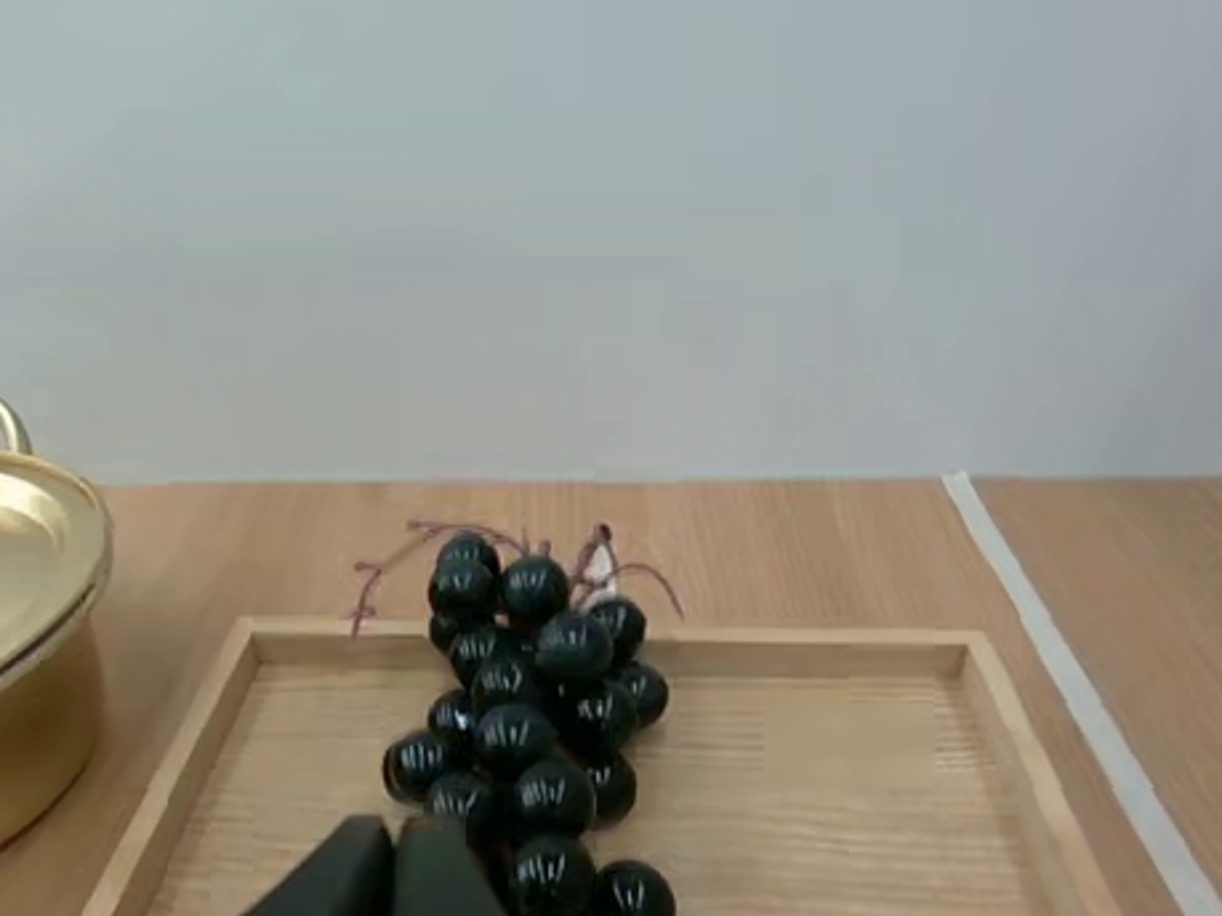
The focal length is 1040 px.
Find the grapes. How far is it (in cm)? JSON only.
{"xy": [531, 749], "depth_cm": 26.4}
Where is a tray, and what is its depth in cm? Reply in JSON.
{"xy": [855, 816], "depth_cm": 30.1}
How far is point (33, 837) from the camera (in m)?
0.32
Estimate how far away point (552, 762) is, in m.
0.26
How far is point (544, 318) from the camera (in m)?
0.45
